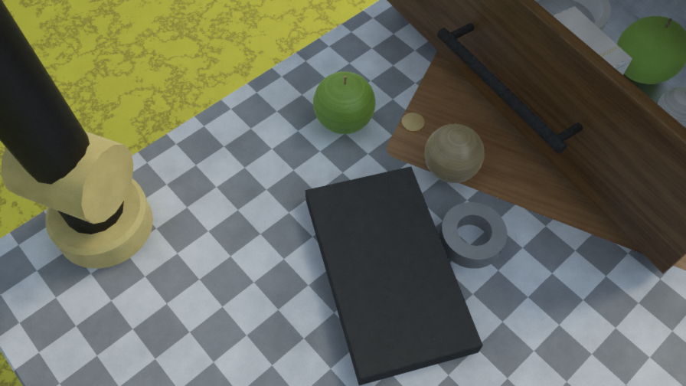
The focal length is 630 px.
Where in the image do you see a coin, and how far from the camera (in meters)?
(413, 122), 0.661 meters

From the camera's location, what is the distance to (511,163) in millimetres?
638

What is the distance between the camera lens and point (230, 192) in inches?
24.19

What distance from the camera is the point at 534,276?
1.880 ft

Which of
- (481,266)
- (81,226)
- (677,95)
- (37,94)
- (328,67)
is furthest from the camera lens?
(328,67)

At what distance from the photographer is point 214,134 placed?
2.137 feet

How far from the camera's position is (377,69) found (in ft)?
2.30

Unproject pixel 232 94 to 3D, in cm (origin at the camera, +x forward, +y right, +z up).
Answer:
(68.0, -11.9, 10.6)

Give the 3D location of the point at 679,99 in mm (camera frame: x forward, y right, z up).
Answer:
(615, 328, 92)

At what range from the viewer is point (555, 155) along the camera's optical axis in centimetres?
60.7

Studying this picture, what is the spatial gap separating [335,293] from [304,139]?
18.2 centimetres

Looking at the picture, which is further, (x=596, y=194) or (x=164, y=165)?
(x=164, y=165)

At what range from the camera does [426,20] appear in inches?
26.97

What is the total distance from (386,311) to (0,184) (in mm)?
1109

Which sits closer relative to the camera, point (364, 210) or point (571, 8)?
point (364, 210)

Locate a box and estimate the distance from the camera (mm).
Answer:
(390, 276), 548 mm

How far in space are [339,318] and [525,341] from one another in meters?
0.16

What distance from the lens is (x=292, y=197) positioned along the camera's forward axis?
61.3 cm

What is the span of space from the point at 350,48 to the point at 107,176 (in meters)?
0.33

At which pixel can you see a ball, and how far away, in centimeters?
(454, 153), 58.0 centimeters
